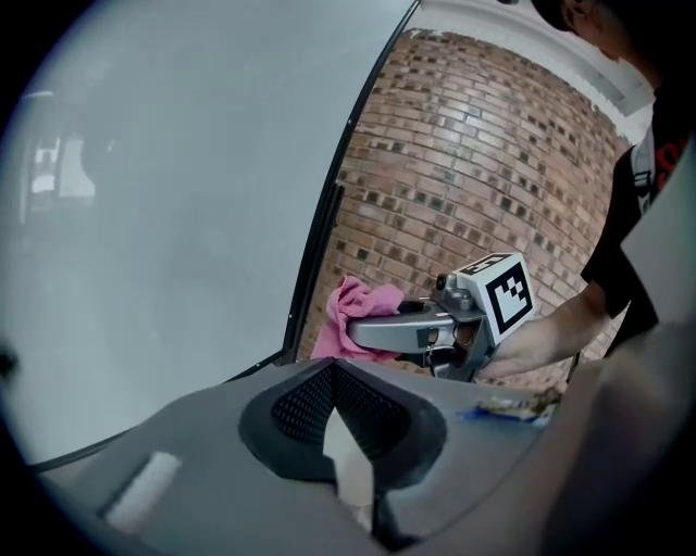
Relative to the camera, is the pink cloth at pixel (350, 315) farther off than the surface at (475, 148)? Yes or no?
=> No
